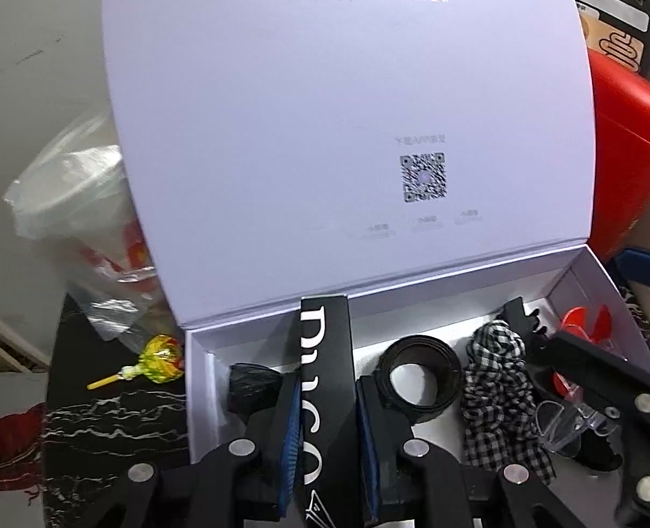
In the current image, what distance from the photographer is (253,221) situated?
4.80 inches

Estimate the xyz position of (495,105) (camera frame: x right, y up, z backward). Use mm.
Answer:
(71, 69, -115)

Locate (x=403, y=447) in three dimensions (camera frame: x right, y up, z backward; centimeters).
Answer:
(2.0, -4.7, -7.4)

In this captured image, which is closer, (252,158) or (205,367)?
(252,158)

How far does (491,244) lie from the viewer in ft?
0.460

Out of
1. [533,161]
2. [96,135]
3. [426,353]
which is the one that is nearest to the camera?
[96,135]

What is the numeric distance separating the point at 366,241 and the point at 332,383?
2.25 inches

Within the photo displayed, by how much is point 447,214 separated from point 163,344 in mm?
163

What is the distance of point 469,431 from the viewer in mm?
139

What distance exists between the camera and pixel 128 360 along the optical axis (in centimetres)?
19.0

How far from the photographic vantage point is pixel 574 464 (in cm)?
12.2

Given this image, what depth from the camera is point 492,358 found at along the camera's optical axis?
0.143m

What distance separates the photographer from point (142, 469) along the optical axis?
2.44 inches

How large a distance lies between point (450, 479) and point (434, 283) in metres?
0.096

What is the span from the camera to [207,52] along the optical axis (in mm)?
96

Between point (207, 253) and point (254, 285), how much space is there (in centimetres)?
2.3

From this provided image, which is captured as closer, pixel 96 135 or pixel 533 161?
pixel 96 135
